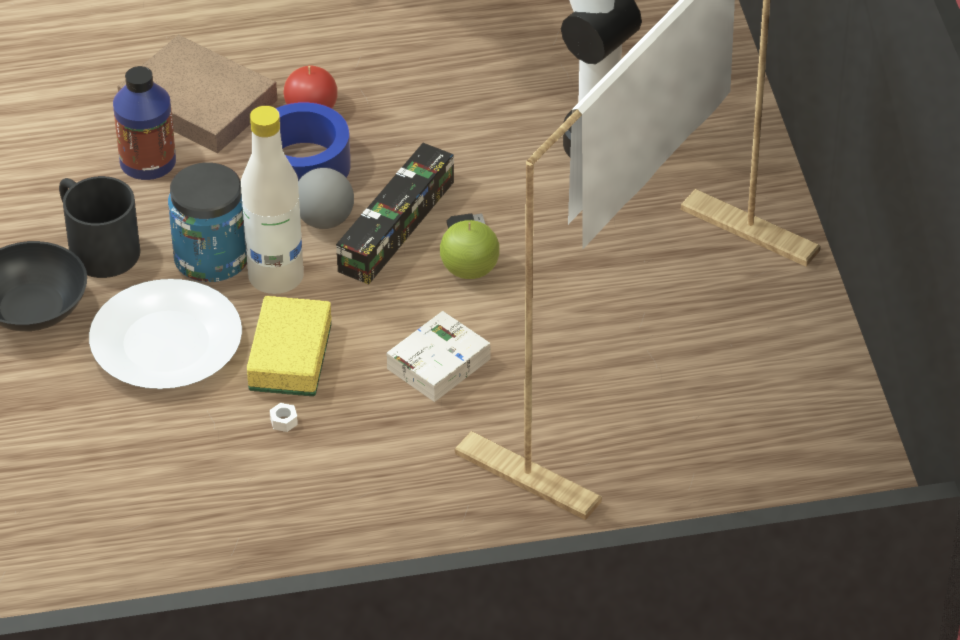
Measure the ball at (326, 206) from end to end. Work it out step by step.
Physical span ≈ 6.5 cm
Edges: (326, 168), (326, 228)
Span in the image = 228 − 168 = 60 px
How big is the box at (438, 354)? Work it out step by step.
Physical span ≈ 9.0 cm
Edges: (405, 381), (471, 330)
Span in the image = √((471 − 405)² + (381 − 330)²) = 83 px
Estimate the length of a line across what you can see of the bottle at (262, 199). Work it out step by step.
Physical span ≈ 5.9 cm
Edges: (242, 201), (298, 197)
Span in the image = √((298 − 242)² + (201 − 197)²) = 56 px
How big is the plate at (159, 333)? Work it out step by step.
Physical span ≈ 16.0 cm
Edges: (89, 333), (240, 333)
Span in the image = 240 − 89 = 151 px
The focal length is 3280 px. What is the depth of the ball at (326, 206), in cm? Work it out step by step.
Distance from the camera = focal length × physical span ÷ span in the image = 3280 × 6.5 ÷ 60 = 355.3 cm
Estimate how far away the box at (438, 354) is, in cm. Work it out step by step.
Distance from the camera = focal length × physical span ÷ span in the image = 3280 × 9.0 ÷ 83 = 355.7 cm
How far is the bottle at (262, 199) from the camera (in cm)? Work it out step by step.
Distance from the camera = focal length × physical span ÷ span in the image = 3280 × 5.9 ÷ 56 = 345.6 cm
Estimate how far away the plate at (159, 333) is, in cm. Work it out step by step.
Distance from the camera = focal length × physical span ÷ span in the image = 3280 × 16.0 ÷ 151 = 347.5 cm
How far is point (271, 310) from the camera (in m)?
3.464
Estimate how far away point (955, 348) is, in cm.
311.9
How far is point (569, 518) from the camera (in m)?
3.303
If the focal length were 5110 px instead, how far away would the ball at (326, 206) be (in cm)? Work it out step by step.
Distance from the camera = focal length × physical span ÷ span in the image = 5110 × 6.5 ÷ 60 = 553.6 cm
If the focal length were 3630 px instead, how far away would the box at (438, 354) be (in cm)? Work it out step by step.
Distance from the camera = focal length × physical span ÷ span in the image = 3630 × 9.0 ÷ 83 = 393.6 cm
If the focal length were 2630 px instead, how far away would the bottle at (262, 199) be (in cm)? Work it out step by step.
Distance from the camera = focal length × physical span ÷ span in the image = 2630 × 5.9 ÷ 56 = 277.1 cm
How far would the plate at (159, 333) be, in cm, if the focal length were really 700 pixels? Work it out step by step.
Distance from the camera = focal length × physical span ÷ span in the image = 700 × 16.0 ÷ 151 = 74.2 cm
